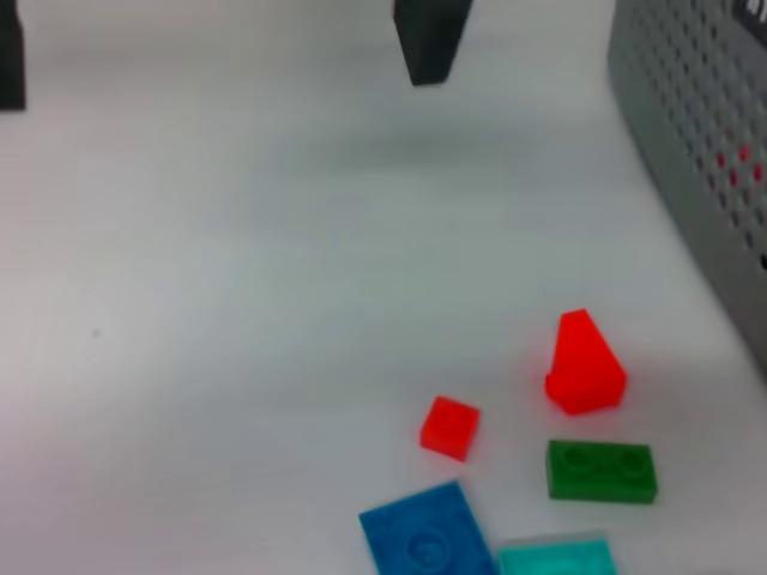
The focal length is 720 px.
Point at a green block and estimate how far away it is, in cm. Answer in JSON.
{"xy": [602, 468], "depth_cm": 22.2}
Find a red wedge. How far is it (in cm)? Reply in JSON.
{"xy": [585, 364], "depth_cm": 24.0}
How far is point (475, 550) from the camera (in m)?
0.21
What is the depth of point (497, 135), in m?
0.35
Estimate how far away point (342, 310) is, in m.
0.28
